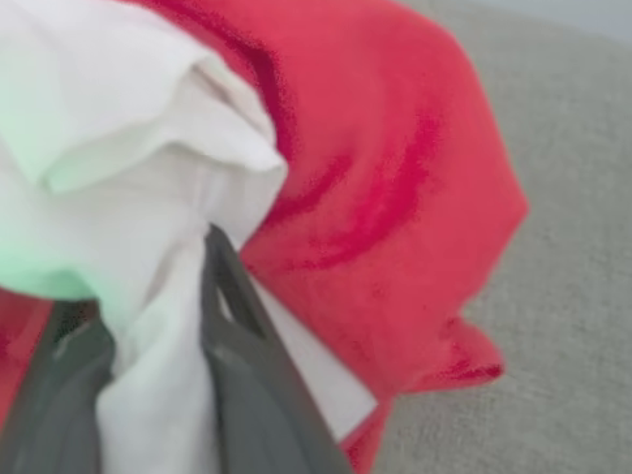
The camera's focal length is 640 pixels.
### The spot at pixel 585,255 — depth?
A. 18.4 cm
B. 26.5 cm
B.

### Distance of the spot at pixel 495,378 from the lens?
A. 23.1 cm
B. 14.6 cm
A.

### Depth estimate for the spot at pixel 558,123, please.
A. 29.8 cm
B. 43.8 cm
A.

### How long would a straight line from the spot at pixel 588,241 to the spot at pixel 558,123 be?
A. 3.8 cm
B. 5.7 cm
B.

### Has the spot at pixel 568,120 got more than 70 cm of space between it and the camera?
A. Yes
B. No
B.

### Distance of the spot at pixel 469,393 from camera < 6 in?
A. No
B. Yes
A.

